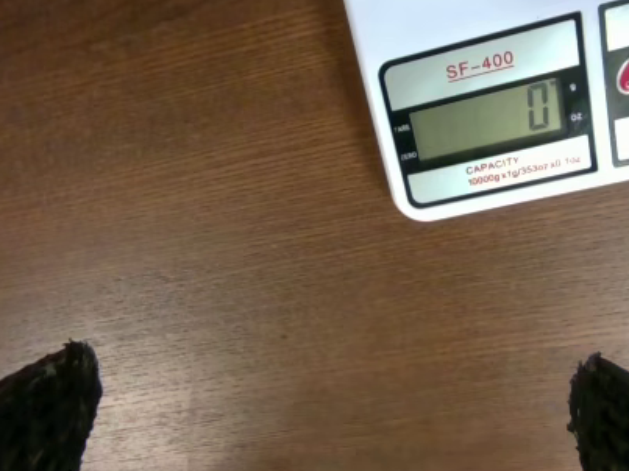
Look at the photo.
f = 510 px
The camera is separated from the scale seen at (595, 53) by 17 cm.
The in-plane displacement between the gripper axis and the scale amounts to 8 cm to the right and 4 cm up.
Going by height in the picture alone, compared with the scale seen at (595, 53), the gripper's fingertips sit lower.
